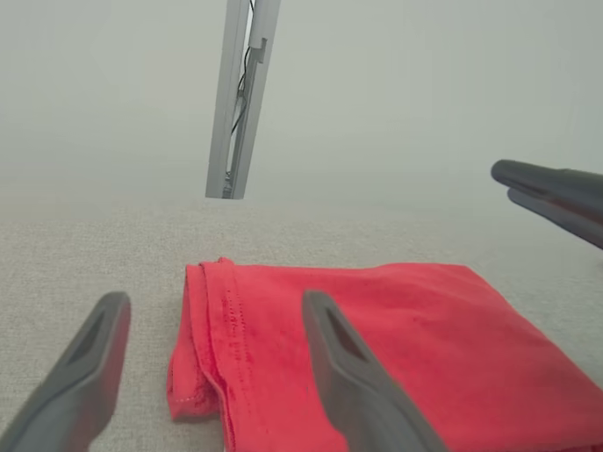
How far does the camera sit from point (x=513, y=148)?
85.3 centimeters.
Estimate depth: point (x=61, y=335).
22.5 centimeters.
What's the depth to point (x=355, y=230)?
43.7 centimeters.
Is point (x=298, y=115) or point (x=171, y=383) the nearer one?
Point (x=171, y=383).
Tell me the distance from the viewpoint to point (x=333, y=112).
74.3 centimeters.
